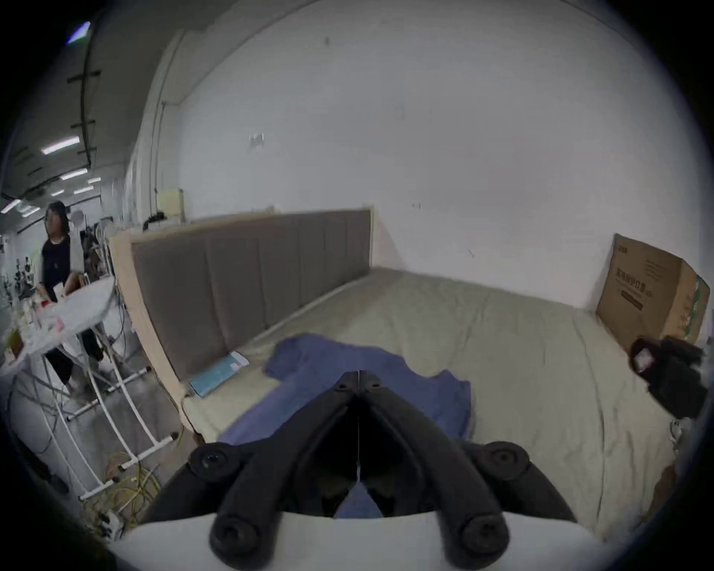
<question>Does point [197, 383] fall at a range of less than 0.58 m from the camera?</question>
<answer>yes</answer>
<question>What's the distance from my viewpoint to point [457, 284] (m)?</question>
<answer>1.006 m</answer>
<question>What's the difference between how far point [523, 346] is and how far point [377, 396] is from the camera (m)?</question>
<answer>0.438 m</answer>
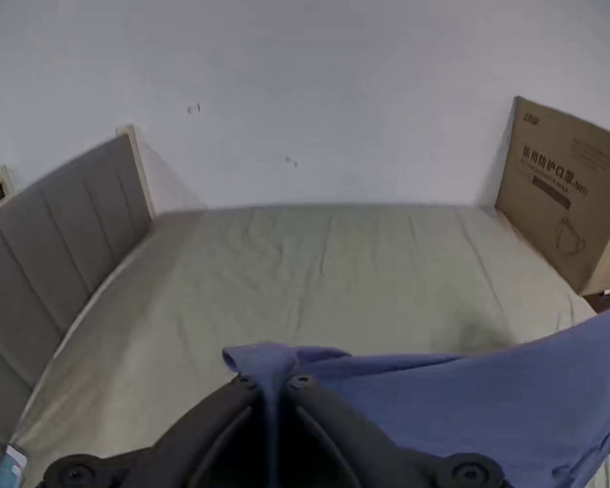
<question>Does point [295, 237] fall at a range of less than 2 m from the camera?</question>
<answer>yes</answer>
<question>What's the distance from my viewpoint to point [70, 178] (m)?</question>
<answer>0.537 m</answer>
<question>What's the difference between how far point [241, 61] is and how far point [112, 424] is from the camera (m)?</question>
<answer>0.433 m</answer>
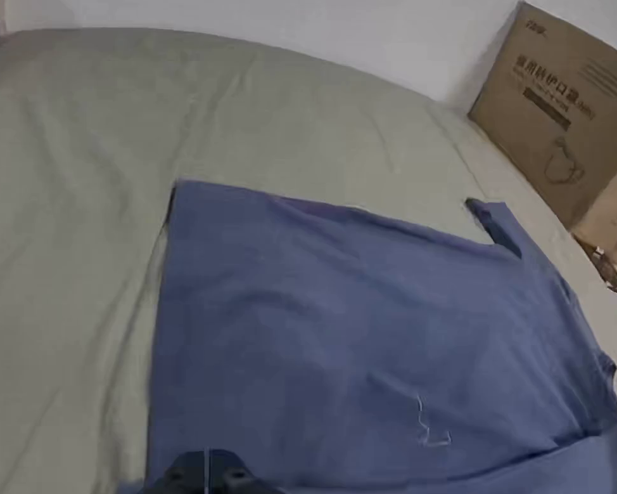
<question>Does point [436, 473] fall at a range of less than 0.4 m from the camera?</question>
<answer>yes</answer>
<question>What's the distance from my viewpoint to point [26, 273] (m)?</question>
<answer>0.207 m</answer>
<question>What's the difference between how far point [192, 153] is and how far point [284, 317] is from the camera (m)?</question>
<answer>0.126 m</answer>
